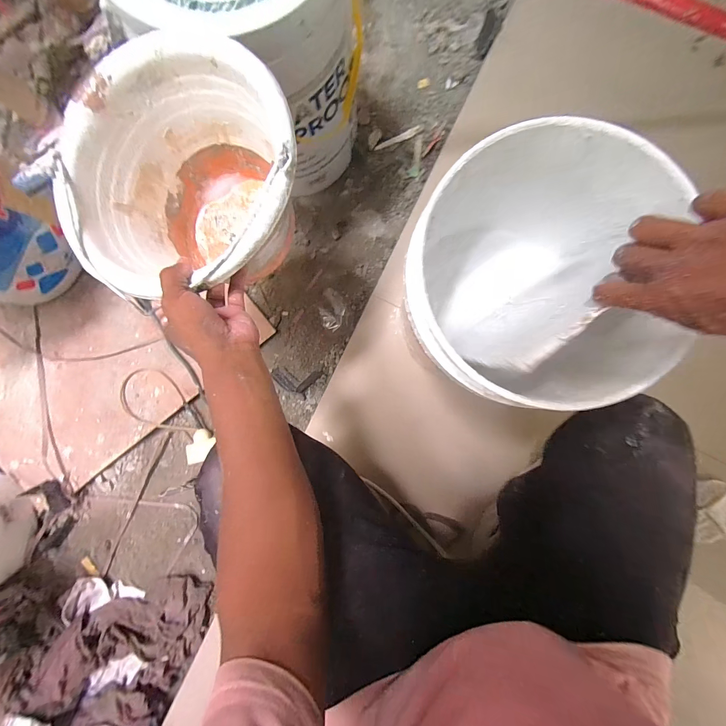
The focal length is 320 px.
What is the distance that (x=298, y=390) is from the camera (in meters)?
0.69

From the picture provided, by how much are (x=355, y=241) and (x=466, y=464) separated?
0.51m

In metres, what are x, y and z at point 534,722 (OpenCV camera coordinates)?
(0.099, 0.209, 0.189)

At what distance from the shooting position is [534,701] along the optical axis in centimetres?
20.5

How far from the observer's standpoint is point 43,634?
0.68 m

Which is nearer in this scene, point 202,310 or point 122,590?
point 202,310

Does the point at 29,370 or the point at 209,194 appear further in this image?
the point at 29,370

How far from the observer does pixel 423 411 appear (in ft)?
2.09

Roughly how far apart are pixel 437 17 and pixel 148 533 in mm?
1277

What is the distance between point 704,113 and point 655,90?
4.38 inches

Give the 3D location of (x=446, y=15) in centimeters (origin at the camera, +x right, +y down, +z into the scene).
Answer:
(17.3, -72.6, 67.9)

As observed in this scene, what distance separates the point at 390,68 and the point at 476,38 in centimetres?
18.7

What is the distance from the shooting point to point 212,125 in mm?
393

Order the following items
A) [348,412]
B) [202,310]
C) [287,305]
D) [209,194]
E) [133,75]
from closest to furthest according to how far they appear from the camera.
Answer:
[202,310] → [133,75] → [209,194] → [348,412] → [287,305]

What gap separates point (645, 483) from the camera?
391 millimetres

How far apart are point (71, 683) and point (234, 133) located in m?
1.08

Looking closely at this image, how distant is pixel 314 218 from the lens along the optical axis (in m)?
0.70

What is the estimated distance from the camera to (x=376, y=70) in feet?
2.23

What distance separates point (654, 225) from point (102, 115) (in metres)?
0.51

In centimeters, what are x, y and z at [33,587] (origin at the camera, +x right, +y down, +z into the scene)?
(-72.0, 48.9, 69.9)

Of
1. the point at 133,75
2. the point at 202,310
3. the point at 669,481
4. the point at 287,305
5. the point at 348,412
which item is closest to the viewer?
the point at 202,310

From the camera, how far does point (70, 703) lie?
2.191 ft

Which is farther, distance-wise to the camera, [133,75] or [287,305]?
[287,305]
